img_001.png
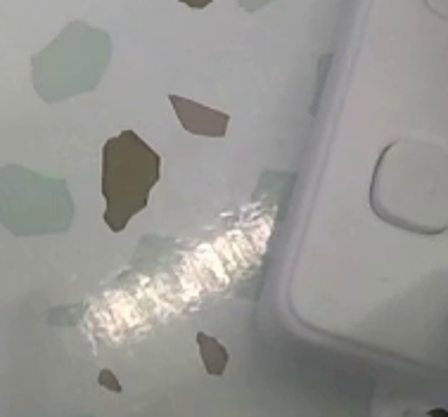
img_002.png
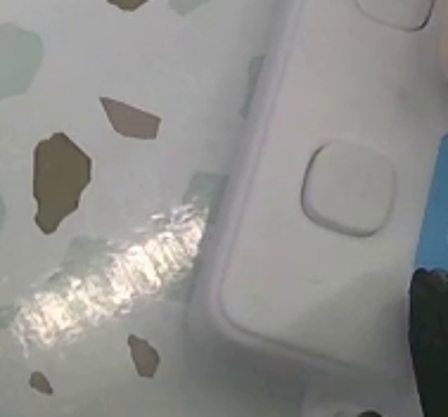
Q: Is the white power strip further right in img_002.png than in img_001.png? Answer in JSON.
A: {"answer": "no"}
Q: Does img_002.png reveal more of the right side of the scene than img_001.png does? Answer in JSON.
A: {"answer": "yes"}
